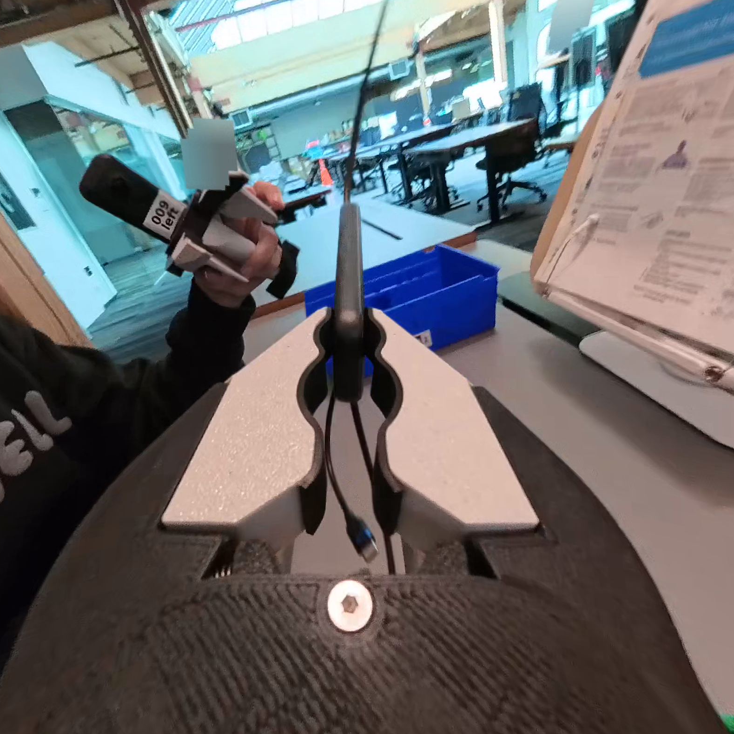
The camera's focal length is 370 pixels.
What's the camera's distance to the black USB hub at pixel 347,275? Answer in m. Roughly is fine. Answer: The depth is 0.13 m.
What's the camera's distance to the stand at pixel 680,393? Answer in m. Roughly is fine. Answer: The depth is 0.41 m.
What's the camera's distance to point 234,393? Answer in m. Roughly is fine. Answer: The depth is 0.09 m.
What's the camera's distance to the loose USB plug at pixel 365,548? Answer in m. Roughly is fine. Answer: The depth is 0.34 m.
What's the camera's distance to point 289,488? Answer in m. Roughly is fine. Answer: The depth is 0.07 m.
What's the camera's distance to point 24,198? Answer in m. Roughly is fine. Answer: The depth is 3.87 m.
